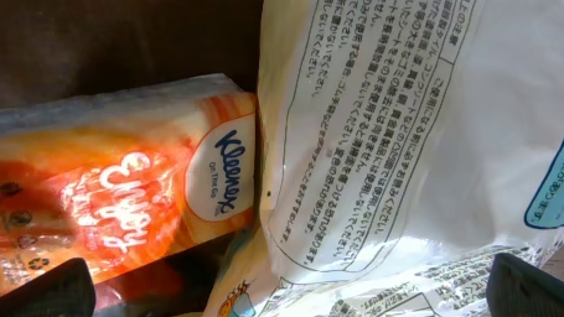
Which way is the packet @ [109, 176] from the gripper, left or right?
A) left
B) right
A

What's the forward offset of the packet @ [109, 176] from the fingertips along the tool axis (cm)?
1.6 centimeters

wrist camera: gripper needs up or down to point at the packet @ [109, 176]?
A) down
B) up
B

